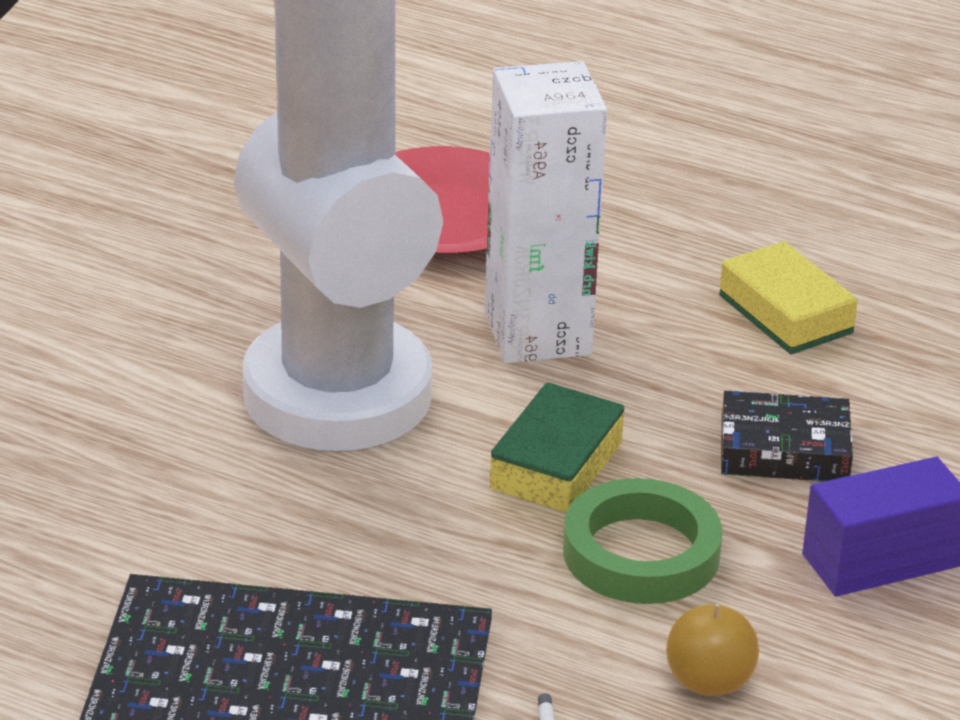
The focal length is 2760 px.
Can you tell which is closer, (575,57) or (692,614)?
(692,614)

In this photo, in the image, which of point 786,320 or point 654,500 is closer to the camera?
point 654,500

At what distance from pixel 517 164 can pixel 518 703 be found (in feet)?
1.388

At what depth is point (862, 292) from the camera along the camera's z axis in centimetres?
220.2

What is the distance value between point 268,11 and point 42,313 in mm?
528

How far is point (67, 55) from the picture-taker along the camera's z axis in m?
2.484

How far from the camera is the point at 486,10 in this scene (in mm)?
2577

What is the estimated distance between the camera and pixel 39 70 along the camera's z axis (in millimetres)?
2460

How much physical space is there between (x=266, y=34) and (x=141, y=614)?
832 mm

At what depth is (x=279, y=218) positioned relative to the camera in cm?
193.0

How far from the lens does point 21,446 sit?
2.004 metres

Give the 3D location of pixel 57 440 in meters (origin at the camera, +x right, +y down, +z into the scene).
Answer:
(-0.308, 0.059, 2.011)

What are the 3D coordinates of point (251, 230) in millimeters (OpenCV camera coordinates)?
(-186, -106, 2252)

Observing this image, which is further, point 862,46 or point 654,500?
point 862,46

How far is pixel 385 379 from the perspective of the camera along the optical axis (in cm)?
202.5

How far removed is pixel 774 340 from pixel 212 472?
45.8 cm

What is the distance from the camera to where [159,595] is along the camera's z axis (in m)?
1.856
